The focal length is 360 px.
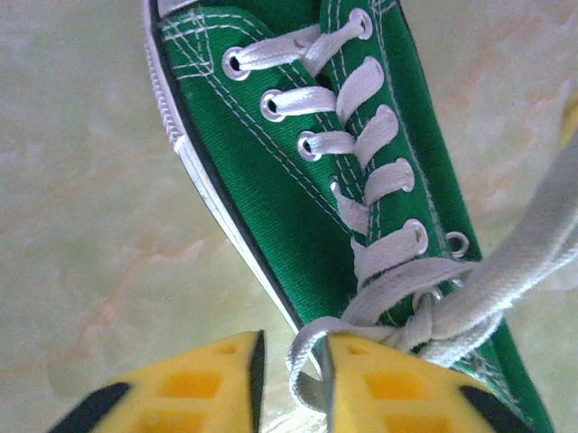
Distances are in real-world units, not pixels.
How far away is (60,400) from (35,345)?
2.2cm

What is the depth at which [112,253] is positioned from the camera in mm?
134

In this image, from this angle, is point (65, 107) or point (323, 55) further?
point (65, 107)

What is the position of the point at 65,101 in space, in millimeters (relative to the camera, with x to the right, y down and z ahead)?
(-85, -44, 134)

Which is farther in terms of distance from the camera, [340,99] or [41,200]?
[41,200]

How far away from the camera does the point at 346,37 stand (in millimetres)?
103

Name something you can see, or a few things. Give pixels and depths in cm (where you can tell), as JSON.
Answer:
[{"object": "shoe", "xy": [299, 207], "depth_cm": 11.6}, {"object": "white lace", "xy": [506, 280]}]

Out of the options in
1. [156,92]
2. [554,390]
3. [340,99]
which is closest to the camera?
[340,99]

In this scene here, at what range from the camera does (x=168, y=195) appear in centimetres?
13.7

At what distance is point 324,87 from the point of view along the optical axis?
105 millimetres

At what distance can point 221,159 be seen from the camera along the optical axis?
0.113 metres

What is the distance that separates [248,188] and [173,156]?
0.043 m

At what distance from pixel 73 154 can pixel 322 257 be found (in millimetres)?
102

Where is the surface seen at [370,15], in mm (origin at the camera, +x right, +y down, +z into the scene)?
(26, -64, 112)

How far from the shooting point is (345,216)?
0.100 meters

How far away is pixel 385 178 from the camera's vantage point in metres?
0.092

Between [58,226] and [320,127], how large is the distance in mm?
104

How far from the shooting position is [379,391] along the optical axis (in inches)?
2.50
